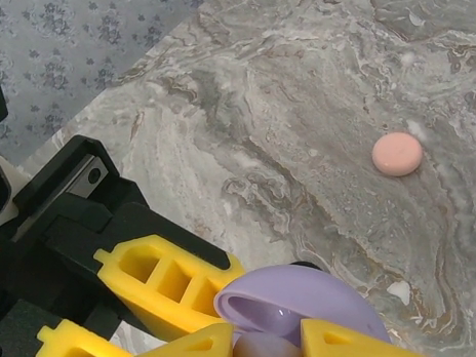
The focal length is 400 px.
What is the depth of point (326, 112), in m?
0.48
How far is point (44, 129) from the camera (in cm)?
66.3
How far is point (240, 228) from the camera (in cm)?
43.6
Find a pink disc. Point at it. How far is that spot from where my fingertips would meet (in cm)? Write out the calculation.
Where the fingertips would meet: pixel (268, 340), depth ~ 9.3 cm
Pink disc: pixel (398, 150), depth ~ 40.8 cm
Ahead = object depth - fingertip depth = 40.8 - 9.3 = 31.5 cm
Right of the fingertips ~ 13.6 cm
Down from the fingertips ~ -7.5 cm
Total distance = sqrt(ahead**2 + right**2 + down**2) = sqrt(31.5**2 + 13.6**2 + (-7.5)**2) = 35.1 cm
